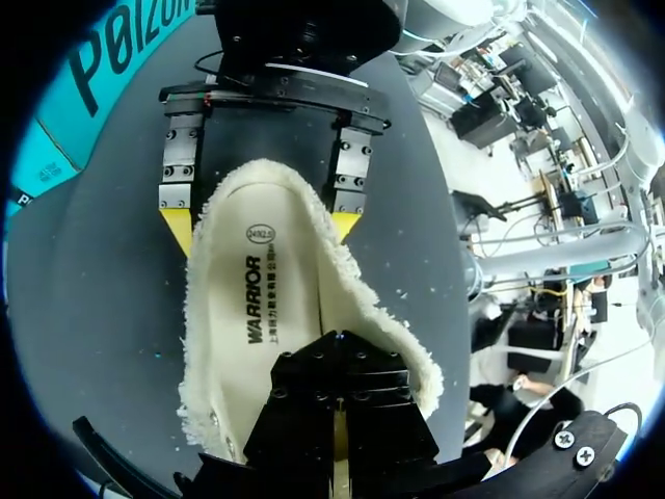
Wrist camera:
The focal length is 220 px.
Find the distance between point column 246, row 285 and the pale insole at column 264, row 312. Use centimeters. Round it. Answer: I get 2 cm.
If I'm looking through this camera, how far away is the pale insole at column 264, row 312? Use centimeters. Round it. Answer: Looks like 12 cm.
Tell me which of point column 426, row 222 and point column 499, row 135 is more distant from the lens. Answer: Point column 499, row 135, I'd say.
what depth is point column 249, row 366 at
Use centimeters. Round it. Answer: Roughly 11 cm from the viewpoint.
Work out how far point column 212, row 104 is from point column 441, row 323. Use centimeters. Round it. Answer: approx 27 cm
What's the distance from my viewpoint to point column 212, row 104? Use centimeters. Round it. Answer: 8 cm from the camera.
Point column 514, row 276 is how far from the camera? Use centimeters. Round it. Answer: Around 71 cm.
